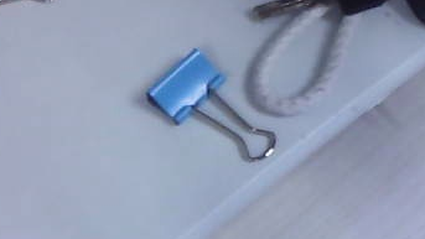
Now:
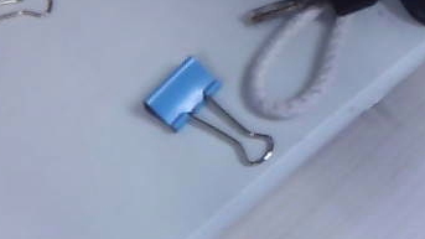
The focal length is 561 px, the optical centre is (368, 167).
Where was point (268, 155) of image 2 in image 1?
[269, 151]
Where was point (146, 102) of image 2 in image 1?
[150, 93]
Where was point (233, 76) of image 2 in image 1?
[238, 71]
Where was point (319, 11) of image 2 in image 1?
[326, 9]
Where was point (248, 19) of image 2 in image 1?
[255, 14]
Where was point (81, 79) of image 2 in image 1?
[84, 68]
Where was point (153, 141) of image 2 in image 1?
[154, 133]
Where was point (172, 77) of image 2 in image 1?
[177, 69]
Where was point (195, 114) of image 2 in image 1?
[198, 107]
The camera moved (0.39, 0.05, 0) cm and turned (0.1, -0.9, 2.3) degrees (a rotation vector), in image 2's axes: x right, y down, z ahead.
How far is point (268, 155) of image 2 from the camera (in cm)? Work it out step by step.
In image 1: (269, 151)
Lens distortion: small
With the camera's turn undone = (269, 151) rotated by (-0.1, 0.9, -2.3) degrees = (278, 156)
Parallax in x = 278 − 268 = 10 px
Pixels from centre = 278 − 368 = -90 px
Depth = (focal length × move right − pixels from centre × move ahead) ÷ parallax = (561 × 0.39 − (-90) × 0) ÷ 10 = (218.79 − 0) ÷ 10 = 218.79 ÷ 10 = 21.9 cm
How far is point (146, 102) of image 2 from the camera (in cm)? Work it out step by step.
In image 1: (150, 93)
Lens distortion: small
With the camera's turn undone = (150, 93) rotated by (-0.1, 0.9, -2.3) degrees = (157, 103)
Parallax in x = 157 − 146 = 11 px
Pixels from centre = 157 − 368 = -211 px
Depth = (focal length × move right − pixels from centre × move ahead) ÷ parallax = (561 × 0.39 − (-211) × 0) ÷ 11 = (218.79 − 0) ÷ 11 = 218.79 ÷ 11 = 19.9 cm
